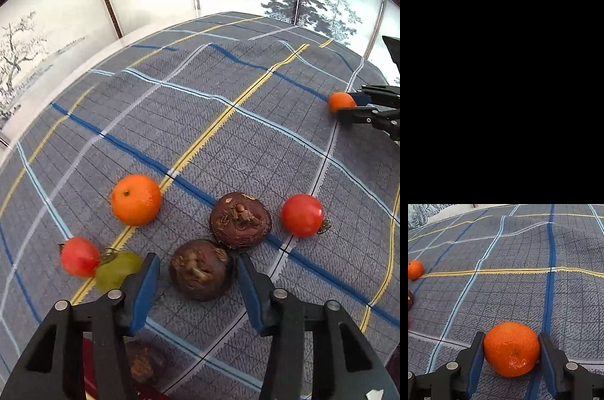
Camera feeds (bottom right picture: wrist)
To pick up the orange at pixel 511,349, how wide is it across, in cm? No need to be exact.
4 cm
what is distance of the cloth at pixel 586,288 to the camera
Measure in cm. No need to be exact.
15 cm
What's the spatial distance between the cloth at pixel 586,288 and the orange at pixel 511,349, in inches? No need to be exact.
4 in
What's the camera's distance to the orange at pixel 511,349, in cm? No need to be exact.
10 cm
